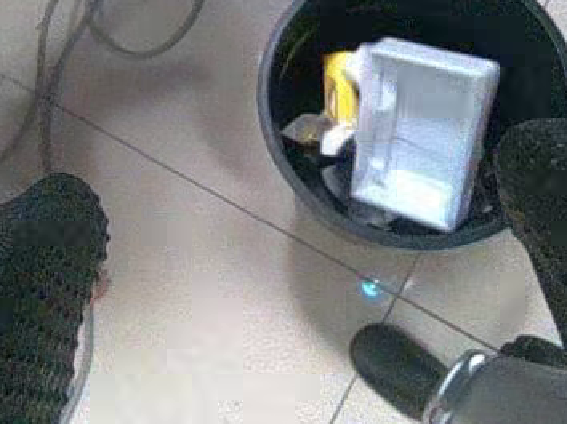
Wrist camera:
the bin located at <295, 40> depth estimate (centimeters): 55.7
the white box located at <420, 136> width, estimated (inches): 4.1
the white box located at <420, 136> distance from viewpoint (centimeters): 55.2
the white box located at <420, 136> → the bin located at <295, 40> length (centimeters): 13.3
